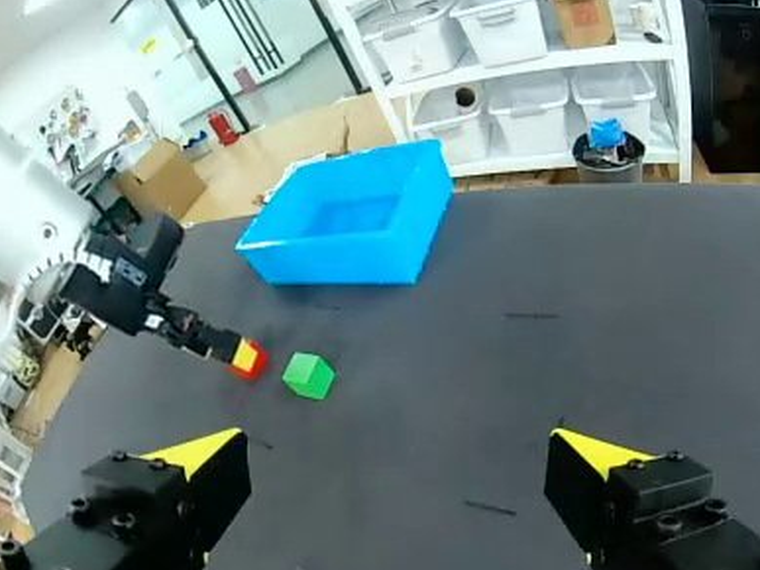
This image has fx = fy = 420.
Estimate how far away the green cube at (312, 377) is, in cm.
37.7
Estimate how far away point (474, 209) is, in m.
0.46
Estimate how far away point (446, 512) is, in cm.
25.4
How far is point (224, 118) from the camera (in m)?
3.80
